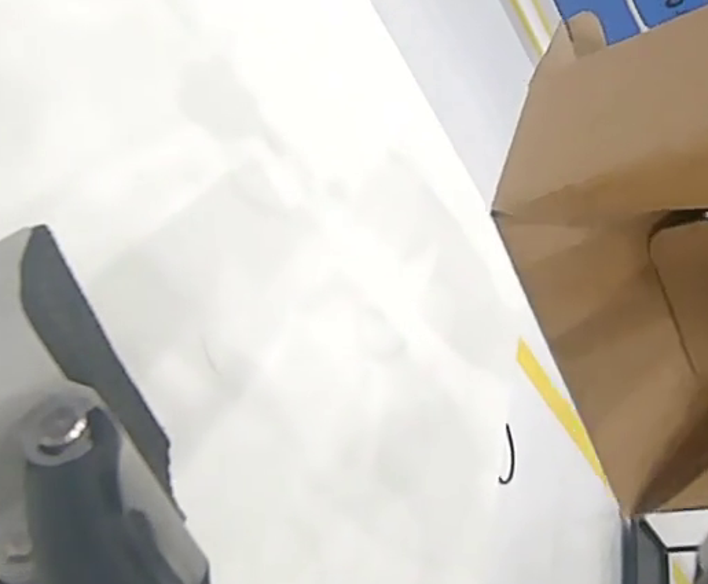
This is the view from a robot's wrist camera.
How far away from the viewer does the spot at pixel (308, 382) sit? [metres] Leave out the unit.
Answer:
0.383
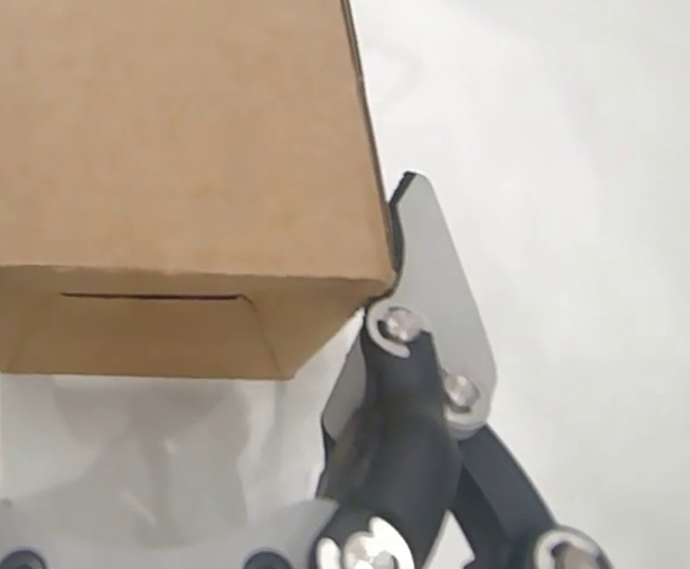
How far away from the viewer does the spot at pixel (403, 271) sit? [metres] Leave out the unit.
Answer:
0.102
